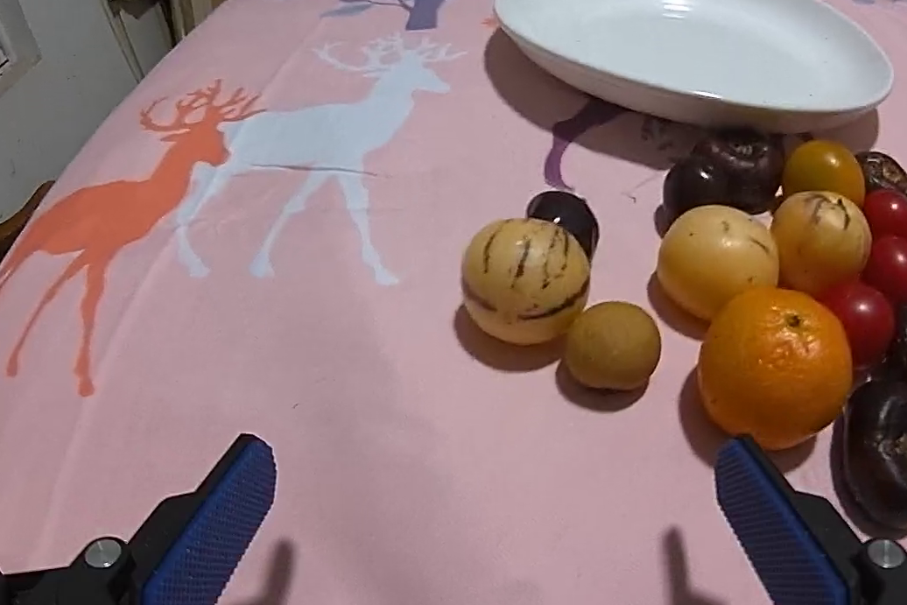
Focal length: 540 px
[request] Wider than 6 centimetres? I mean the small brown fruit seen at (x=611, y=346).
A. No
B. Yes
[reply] A
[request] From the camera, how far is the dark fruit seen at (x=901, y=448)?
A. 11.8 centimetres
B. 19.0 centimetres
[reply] A
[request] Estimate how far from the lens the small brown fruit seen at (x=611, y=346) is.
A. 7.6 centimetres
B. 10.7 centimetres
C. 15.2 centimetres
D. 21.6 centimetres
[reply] C
